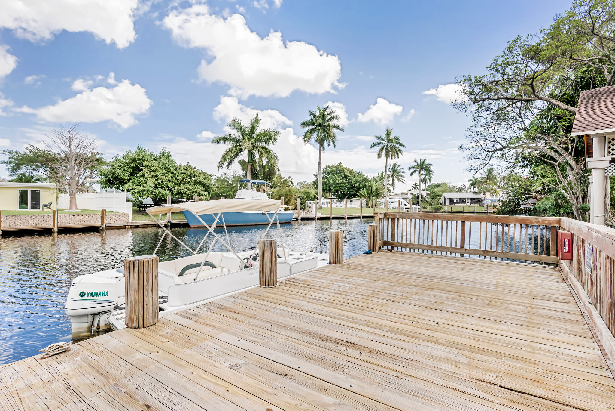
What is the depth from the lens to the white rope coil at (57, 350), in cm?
265.8
